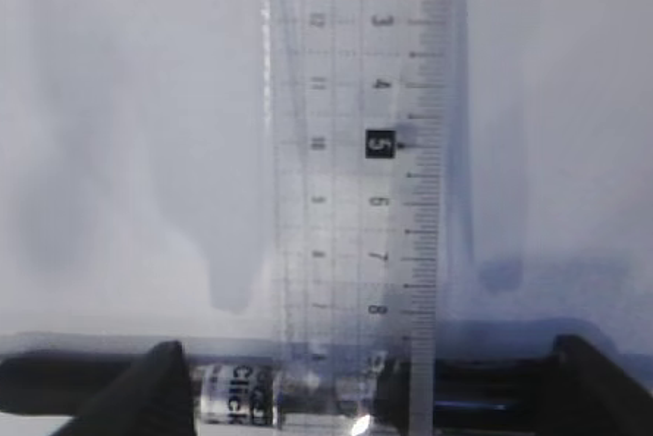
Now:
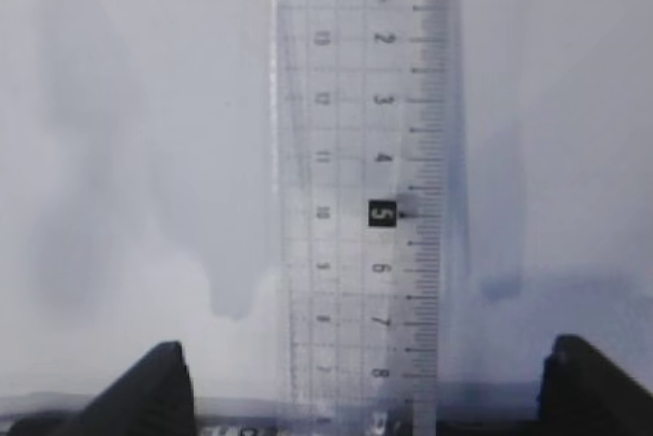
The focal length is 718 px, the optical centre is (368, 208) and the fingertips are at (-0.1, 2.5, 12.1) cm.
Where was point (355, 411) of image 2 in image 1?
[352, 349]
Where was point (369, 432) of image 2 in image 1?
[365, 370]
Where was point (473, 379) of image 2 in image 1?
[474, 318]
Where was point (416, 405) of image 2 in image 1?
[413, 343]
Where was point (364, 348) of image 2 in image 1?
[360, 284]
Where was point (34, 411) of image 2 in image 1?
[22, 351]
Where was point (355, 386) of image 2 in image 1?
[352, 324]
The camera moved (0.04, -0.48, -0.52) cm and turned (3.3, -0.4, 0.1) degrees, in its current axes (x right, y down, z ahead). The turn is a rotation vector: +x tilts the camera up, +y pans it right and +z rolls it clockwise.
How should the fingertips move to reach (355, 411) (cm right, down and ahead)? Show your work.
In image 1: (352, 349)
Lens distortion: small
With the camera's turn undone = (352, 349) rotated by (-3.3, 0.4, -0.1) degrees = (357, 392)
Shift in y = 392 - 411 = -19 px
Pixels from centre = 392 - 208 = 184 px
Depth = (focal length * move down - pixels from centre * move ahead) / shift = (718 * (-0.48) - 184 * (-0.52)) / (-19) = (-344.64 - (-95.68)) / (-19) = -248.96 / (-19) = 13.1 cm
Right of the camera = (x - centre x) * depth / focal length = (355 - 368) * 13.1 / 718 = -0.2 cm
Down from the camera = (y - centre y) * depth / focal length = (411 - 208) * 13.1 / 718 = 3.7 cm
From the fingertips = (right, down, depth) - fingertips = (-0.2, 3.7, 13.1) - (-0.1, 2.5, 12.1) = (-0.1, 1.2, 1.0) cm
Is that point where the fingertips would close? maybe
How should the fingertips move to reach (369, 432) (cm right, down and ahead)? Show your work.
In image 1: (365, 370)
Lens distortion: small
With the camera's turn undone = (365, 370) rotated by (-3.3, 0.4, -0.1) degrees = (370, 414)
Shift in y = 414 - 432 = -18 px
Pixels from centre = 414 - 208 = 206 px
Depth = (focal length * move down - pixels from centre * move ahead) / shift = (718 * (-0.48) - 206 * (-0.52)) / (-18) = (-344.64 - (-107.12)) / (-18) = -237.52 / (-18) = 13.2 cm
Right of the camera = (x - centre x) * depth / focal length = (369 - 368) * 13.2 / 718 = 0.0 cm
Down from the camera = (y - centre y) * depth / focal length = (432 - 208) * 13.2 / 718 = 4.1 cm
From the fingertips = (right, down, depth) - fingertips = (0.0, 4.1, 13.2) - (-0.1, 2.5, 12.1) = (0.1, 1.6, 1.1) cm
Is that point where the fingertips would close? no
